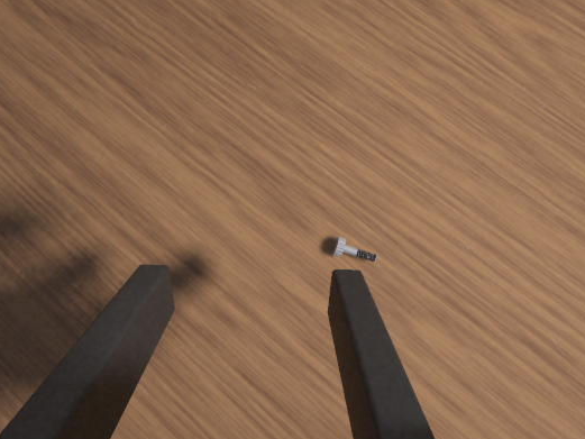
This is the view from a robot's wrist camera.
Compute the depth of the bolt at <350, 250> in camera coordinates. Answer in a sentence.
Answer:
From the viewpoint of this photo, the bolt at <350, 250> is 21.1 cm away.
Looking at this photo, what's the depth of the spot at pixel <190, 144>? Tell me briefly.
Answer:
The depth of the spot at pixel <190, 144> is 23.1 cm.
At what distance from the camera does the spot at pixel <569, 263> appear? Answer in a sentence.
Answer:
The spot at pixel <569, 263> appears at a camera distance of 22.1 cm.
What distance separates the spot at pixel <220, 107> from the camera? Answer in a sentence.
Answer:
Looking through the camera, the spot at pixel <220, 107> is about 23.6 cm away.
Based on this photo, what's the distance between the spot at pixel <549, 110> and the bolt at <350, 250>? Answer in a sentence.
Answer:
Taking depth into account, the spot at pixel <549, 110> and the bolt at <350, 250> are 20.0 cm apart.
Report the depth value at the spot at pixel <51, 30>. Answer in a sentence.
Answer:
The picture puts the spot at pixel <51, 30> at a depth of 24.5 cm.
